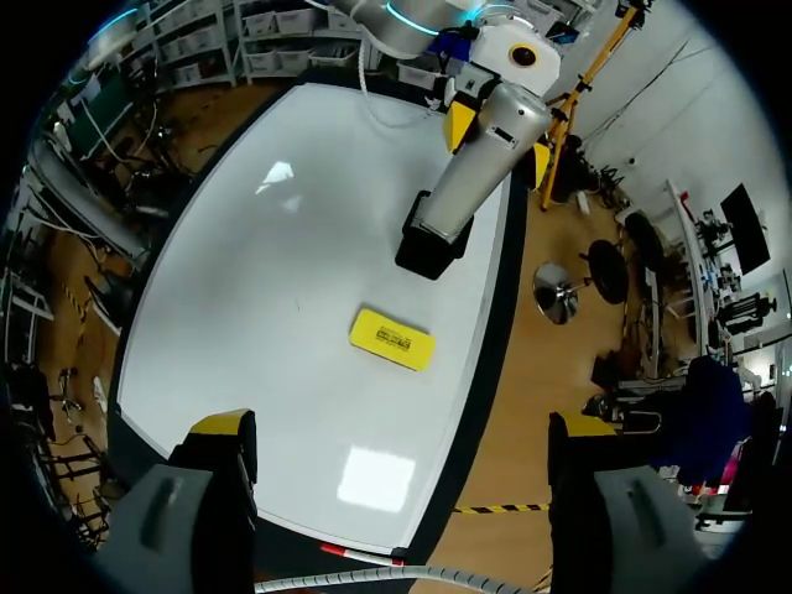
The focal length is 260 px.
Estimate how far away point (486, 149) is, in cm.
16.9
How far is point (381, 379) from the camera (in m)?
0.348
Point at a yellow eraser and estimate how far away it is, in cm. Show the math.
Location: (378, 334)
Edge pixels: (354, 324), (431, 357)
Apparent size = √((431 - 354)² + (357 - 324)²) = 84 px
Actual size ≈ 11.0 cm
Distance from the camera = focal length · actual size / apparent size = 260 · 11.0 / 84 = 34.0 cm
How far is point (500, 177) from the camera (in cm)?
19.5
